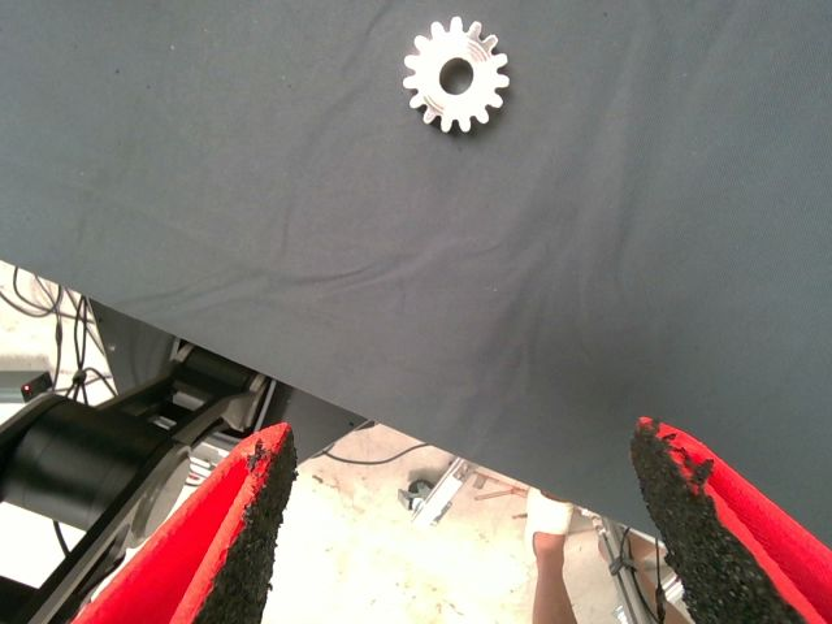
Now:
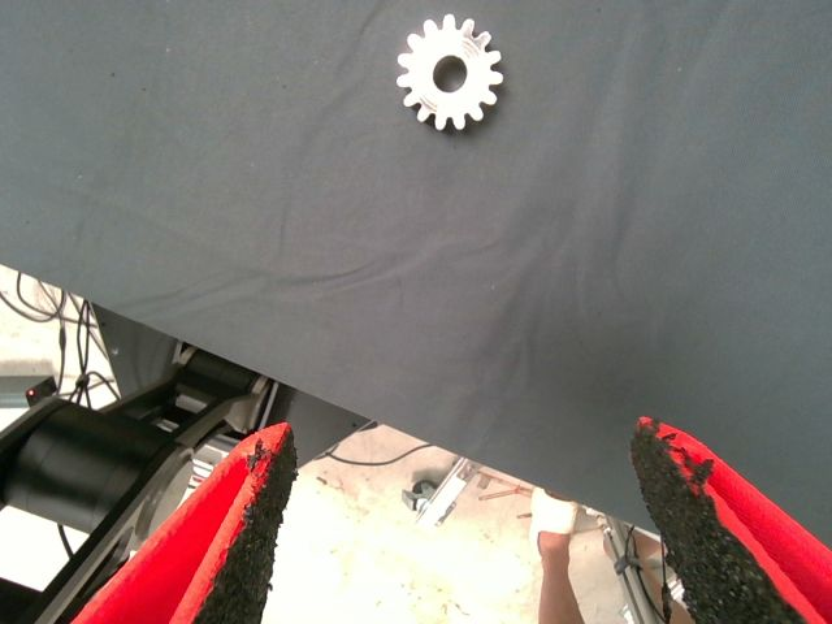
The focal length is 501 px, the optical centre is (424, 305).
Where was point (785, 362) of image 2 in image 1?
[785, 367]
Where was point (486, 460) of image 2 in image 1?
[486, 462]
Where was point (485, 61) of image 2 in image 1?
[492, 64]
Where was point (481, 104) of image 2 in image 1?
[487, 107]
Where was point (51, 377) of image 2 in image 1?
[46, 373]
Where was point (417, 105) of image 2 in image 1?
[423, 107]
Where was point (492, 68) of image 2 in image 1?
[498, 71]
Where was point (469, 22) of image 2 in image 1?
[477, 25]
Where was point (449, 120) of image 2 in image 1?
[454, 122]
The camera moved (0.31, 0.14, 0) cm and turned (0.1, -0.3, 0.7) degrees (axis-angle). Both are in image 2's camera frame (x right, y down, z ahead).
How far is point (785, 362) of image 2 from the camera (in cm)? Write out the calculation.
In image 1: (785, 367)
Lens distortion: small
Corrected for the turn = (785, 367) rotated by (-0.1, 0.3, -0.7) degrees = (790, 364)
Disparity in x = 790 - 785 = 5 px, too small to triangulate
Depth by eye ≈ 30.9 cm
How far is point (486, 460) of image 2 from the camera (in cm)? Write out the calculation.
In image 1: (486, 462)
Lens distortion: small
Corrected for the turn = (486, 462) rotated by (-0.1, 0.3, -0.7) degrees = (491, 462)
Disparity in x = 491 - 486 = 5 px, too small to triangulate
Depth by eye ≈ 34.4 cm
